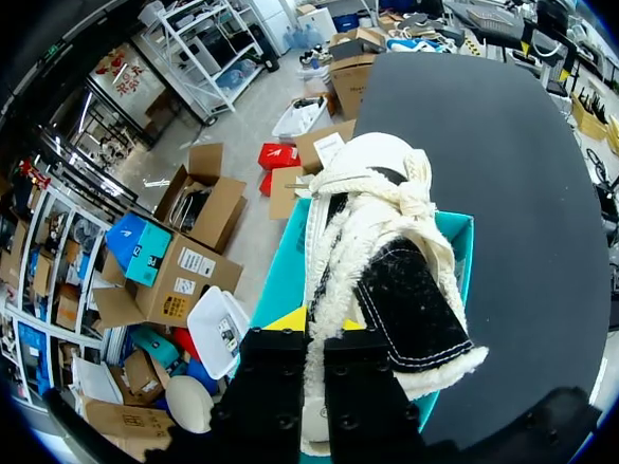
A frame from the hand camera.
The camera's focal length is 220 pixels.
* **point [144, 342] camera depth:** 93 cm
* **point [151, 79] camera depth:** 224 cm
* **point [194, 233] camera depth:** 127 cm
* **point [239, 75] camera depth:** 247 cm
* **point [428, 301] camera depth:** 9 cm
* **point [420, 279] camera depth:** 10 cm
